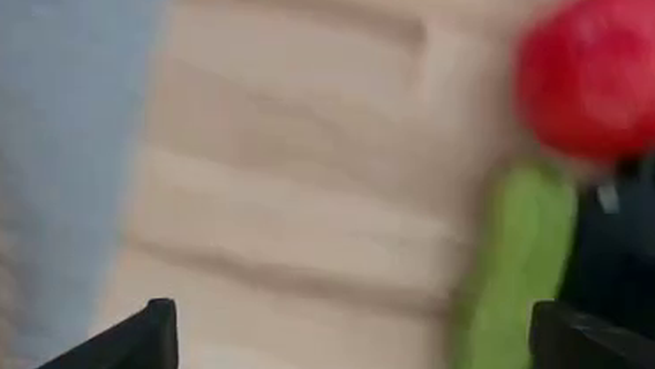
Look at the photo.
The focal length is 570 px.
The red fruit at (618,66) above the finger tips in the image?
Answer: Yes.
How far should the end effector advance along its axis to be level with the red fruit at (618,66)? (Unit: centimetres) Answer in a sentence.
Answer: Along the tool axis, the red fruit at (618,66) sits beyond the tool tip by 13.6 centimetres.
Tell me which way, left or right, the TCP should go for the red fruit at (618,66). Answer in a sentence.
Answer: To center on the red fruit at (618,66), the arm must translate right.
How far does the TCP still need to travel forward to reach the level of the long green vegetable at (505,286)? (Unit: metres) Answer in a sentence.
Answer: In the pointing direction, the distance still to close between the jaws and the long green vegetable at (505,286) is 0.140 metres.
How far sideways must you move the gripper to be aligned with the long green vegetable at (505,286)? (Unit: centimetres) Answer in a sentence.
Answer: The lateral move that lines the hand up with the long green vegetable at (505,286) is 7.8 centimetres right.
